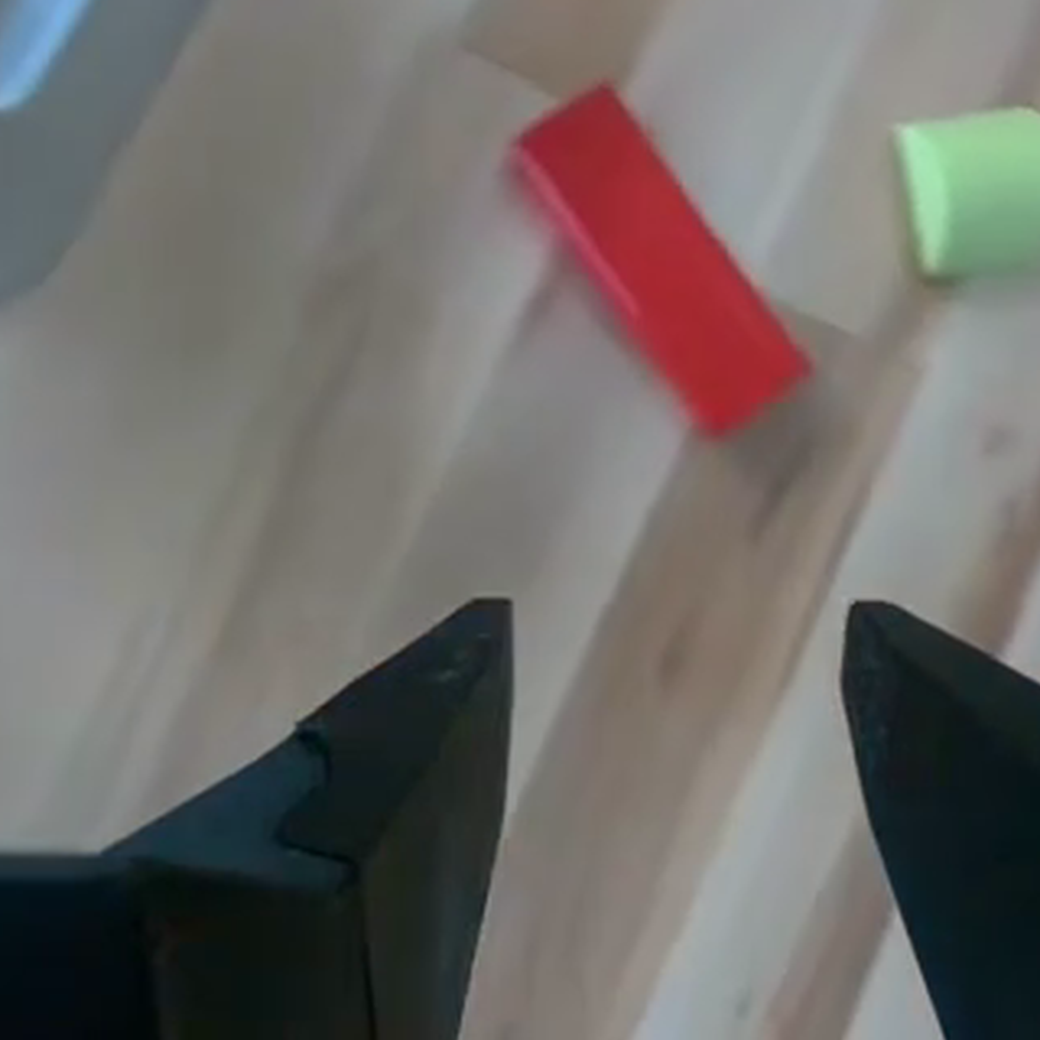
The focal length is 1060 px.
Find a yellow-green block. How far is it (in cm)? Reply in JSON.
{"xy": [989, 167], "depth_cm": 22.6}
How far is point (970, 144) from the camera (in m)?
0.226
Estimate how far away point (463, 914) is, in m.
0.084
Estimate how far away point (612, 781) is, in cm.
22.3
